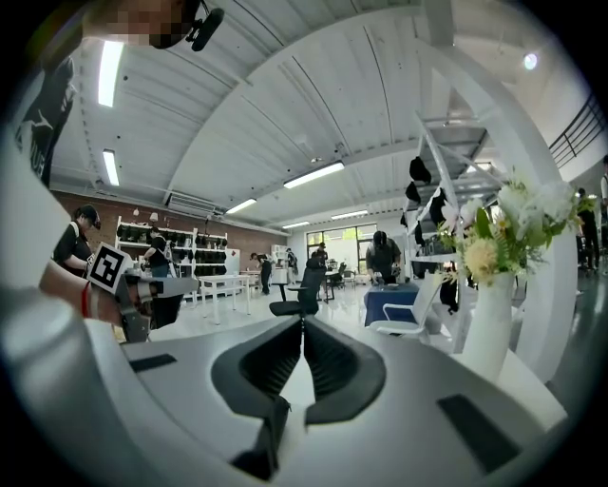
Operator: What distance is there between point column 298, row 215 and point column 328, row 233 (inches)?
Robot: 48.4 in.
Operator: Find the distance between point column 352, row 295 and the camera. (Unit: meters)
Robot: 4.237 m.
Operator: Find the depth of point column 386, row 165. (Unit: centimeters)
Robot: 269.1 cm.
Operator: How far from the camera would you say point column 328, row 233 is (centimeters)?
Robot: 508.8 cm.
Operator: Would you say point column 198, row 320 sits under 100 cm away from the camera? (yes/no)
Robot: No.
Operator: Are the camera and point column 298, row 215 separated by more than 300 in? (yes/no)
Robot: No.
